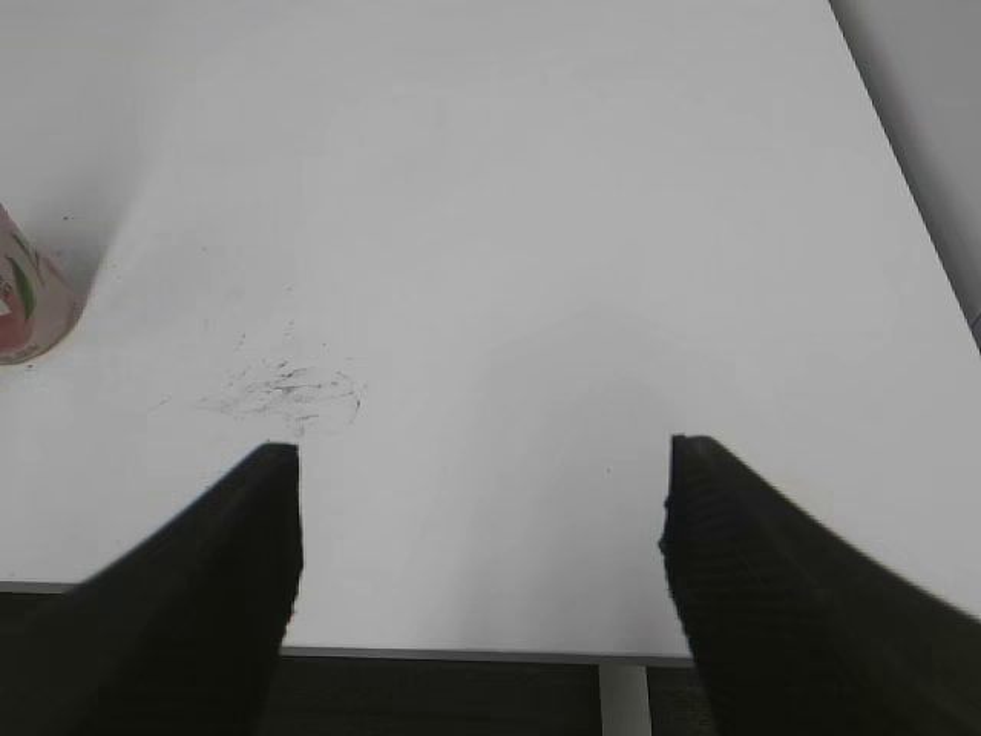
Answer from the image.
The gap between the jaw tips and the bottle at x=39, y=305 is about 372 mm.
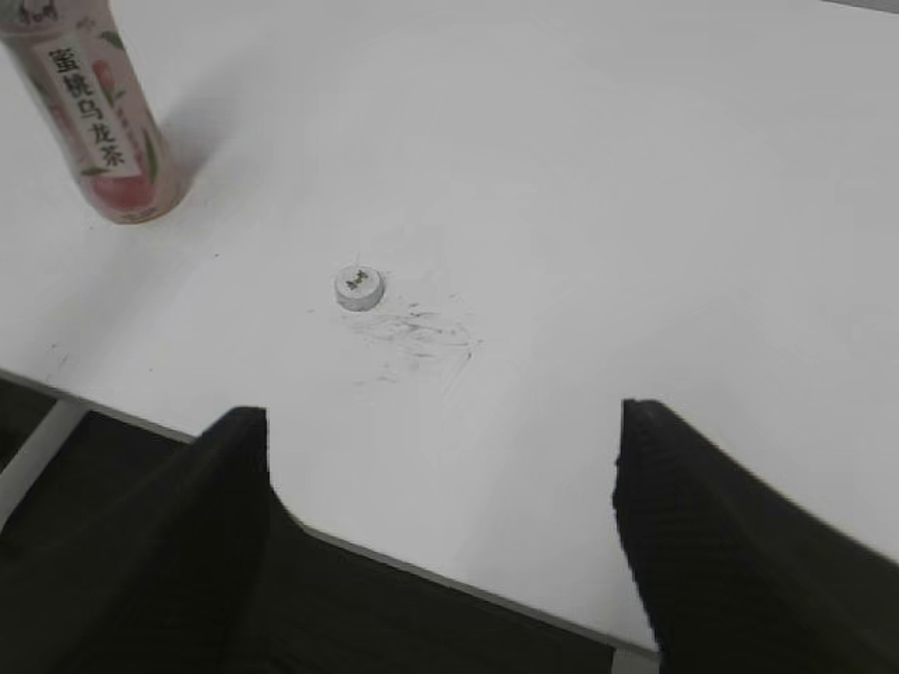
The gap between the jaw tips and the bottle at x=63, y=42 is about 365 mm.
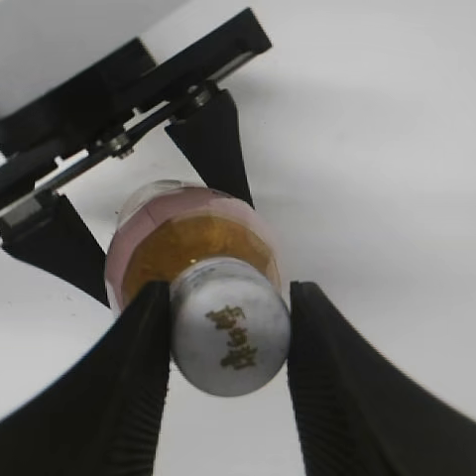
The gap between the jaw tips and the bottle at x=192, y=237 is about 31 mm.
